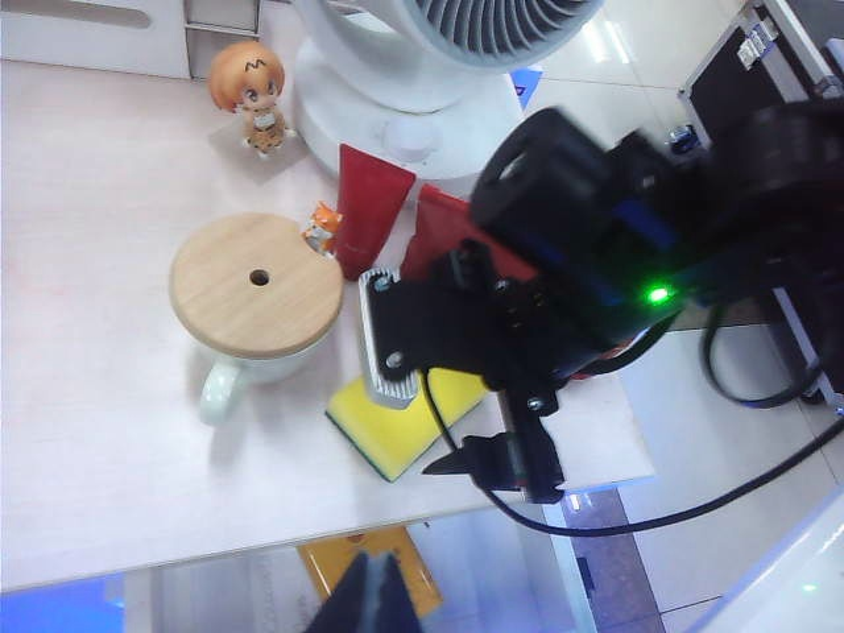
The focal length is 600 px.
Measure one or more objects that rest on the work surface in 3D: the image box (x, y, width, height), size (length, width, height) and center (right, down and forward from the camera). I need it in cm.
orange-haired anime figurine: [208, 41, 77, 116]; [5.5, 3.2, 9.8]; [-13.8, -16.3, 48.2] cm

